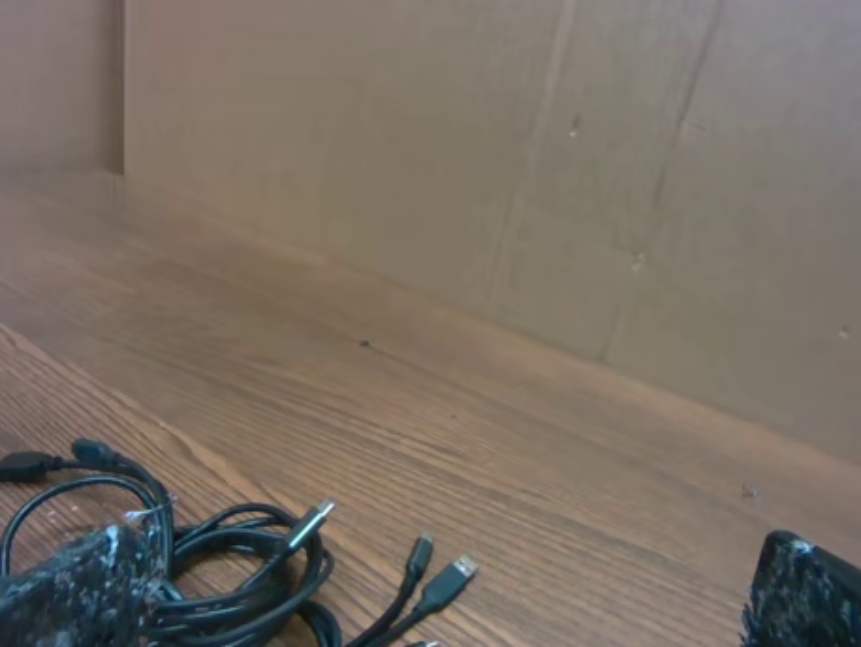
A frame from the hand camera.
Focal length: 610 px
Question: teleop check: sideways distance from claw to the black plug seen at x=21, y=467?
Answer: Left 25.5 centimeters

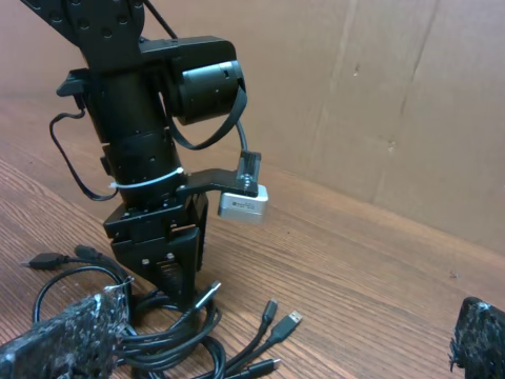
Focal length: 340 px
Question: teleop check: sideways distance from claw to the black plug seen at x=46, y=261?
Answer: Left 25.4 centimeters

